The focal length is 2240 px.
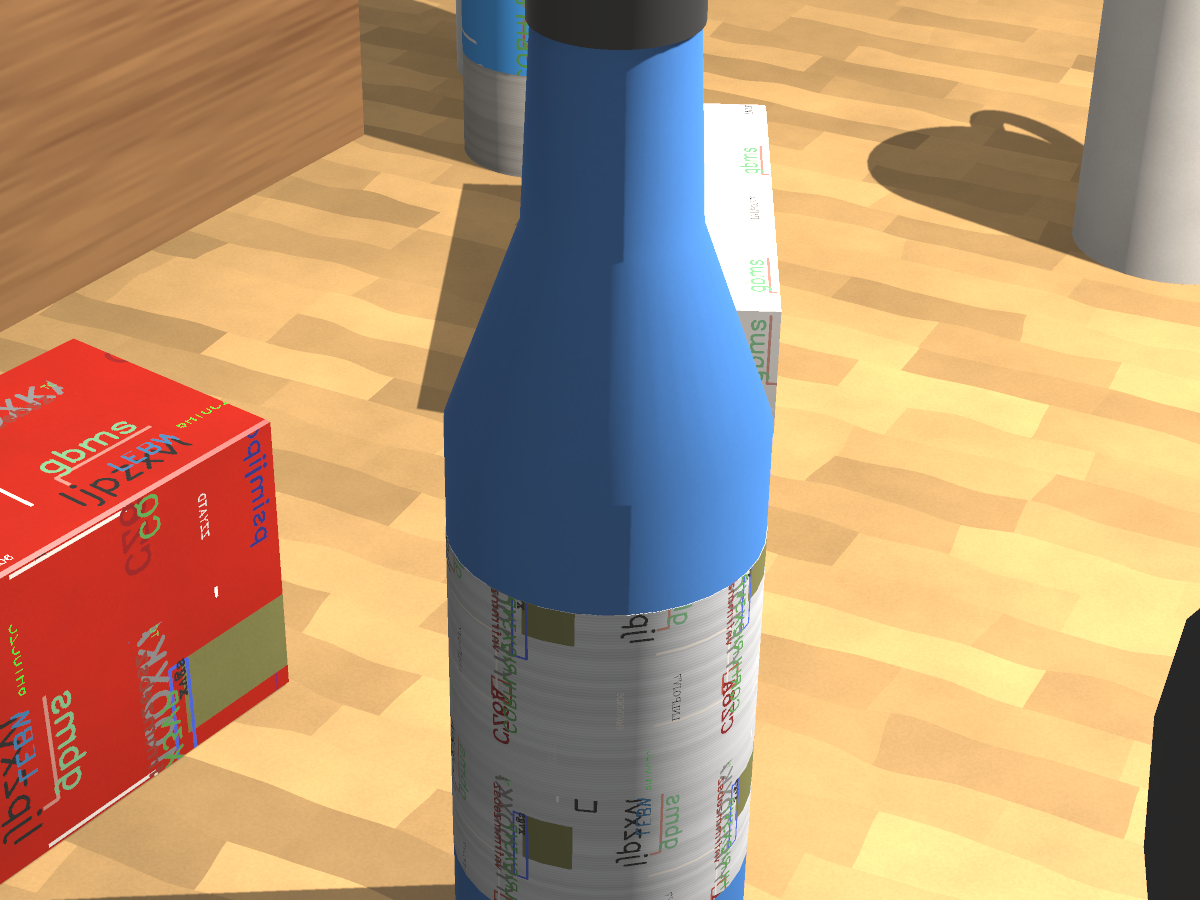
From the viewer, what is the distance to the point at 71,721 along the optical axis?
501 millimetres

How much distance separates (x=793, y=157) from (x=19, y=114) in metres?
0.295

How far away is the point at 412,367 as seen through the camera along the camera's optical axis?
706 mm

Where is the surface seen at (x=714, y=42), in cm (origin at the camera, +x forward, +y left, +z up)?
(95.2, -4.9, 17.3)

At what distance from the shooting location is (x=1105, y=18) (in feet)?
2.453

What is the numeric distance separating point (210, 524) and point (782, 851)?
0.152 metres

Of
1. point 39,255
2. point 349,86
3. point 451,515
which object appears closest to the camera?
point 451,515

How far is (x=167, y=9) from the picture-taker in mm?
746

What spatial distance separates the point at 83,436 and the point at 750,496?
0.188 m

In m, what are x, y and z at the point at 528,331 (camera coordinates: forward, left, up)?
(0.381, 0.012, 0.020)

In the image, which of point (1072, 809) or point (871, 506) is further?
point (871, 506)

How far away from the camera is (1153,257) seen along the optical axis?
2.497 ft

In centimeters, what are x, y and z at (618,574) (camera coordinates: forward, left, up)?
(39.0, -0.3, -2.2)

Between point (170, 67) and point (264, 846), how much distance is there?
0.334m

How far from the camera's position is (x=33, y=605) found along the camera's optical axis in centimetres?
47.9

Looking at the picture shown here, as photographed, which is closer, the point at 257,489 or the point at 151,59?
the point at 257,489

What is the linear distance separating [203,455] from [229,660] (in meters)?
0.059

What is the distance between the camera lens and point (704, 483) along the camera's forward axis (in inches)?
15.22

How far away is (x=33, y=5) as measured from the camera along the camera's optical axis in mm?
693

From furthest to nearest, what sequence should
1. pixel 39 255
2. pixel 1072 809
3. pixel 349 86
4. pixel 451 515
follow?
pixel 349 86, pixel 39 255, pixel 1072 809, pixel 451 515

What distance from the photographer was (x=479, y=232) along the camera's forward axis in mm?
790

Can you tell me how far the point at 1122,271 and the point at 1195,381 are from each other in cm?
7.6

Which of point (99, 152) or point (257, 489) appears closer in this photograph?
point (257, 489)
